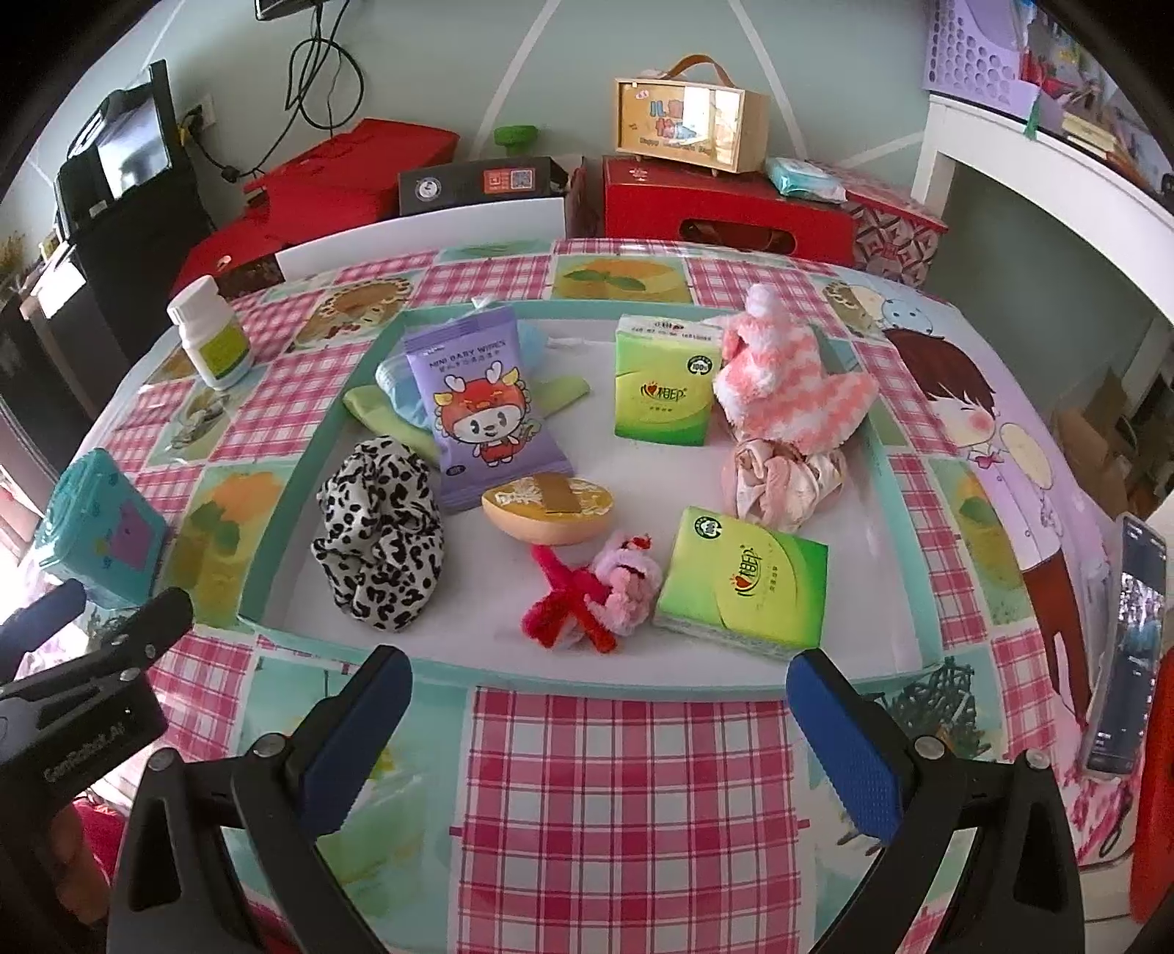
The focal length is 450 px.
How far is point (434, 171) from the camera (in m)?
0.377
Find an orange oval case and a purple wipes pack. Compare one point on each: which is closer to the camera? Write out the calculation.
Orange oval case: at (547, 507), depth ≈ 16.8 cm
Purple wipes pack: at (485, 419), depth ≈ 20.1 cm
Comparison: 16.8 < 20.1
Answer: orange oval case
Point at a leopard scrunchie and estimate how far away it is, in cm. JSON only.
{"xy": [382, 533], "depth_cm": 16.8}
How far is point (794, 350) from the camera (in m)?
0.204
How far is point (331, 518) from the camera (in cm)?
16.6
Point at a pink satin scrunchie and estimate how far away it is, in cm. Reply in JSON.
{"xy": [782, 481], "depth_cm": 18.3}
